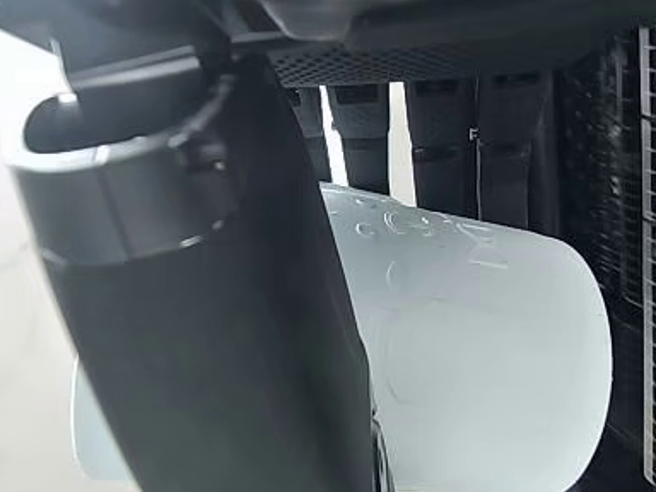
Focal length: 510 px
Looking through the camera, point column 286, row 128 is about 67 millimetres away.
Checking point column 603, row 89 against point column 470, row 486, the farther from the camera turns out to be point column 603, row 89.
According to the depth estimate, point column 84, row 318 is 63 millimetres from the camera.
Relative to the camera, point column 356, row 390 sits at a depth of 81 millimetres.
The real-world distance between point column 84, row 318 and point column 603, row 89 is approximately 405 millimetres.
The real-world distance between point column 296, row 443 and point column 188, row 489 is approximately 16 millimetres.
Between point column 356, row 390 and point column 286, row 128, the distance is 41 millimetres.
